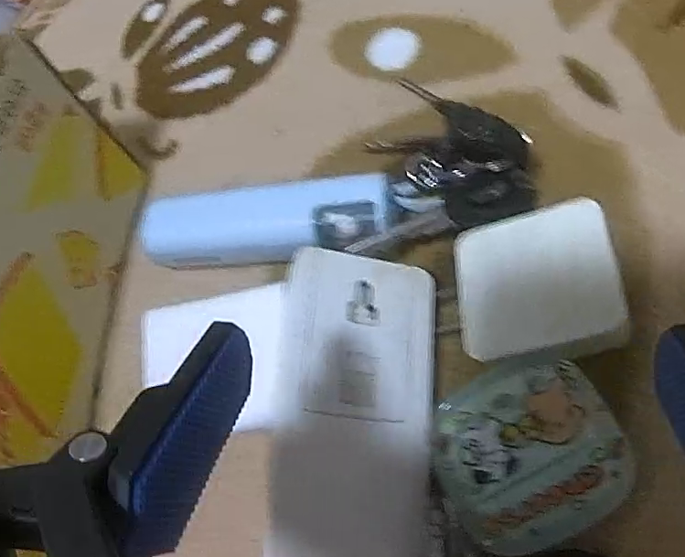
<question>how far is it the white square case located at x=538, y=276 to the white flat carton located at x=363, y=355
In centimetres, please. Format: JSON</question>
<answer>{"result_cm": 6.1}</answer>
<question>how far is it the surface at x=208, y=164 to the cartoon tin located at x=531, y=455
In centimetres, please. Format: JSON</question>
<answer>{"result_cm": 20.4}</answer>
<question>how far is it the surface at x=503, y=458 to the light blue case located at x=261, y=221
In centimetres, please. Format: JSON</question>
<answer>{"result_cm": 12.5}</answer>
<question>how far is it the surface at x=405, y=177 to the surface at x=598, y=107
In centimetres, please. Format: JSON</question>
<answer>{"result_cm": 8.4}</answer>
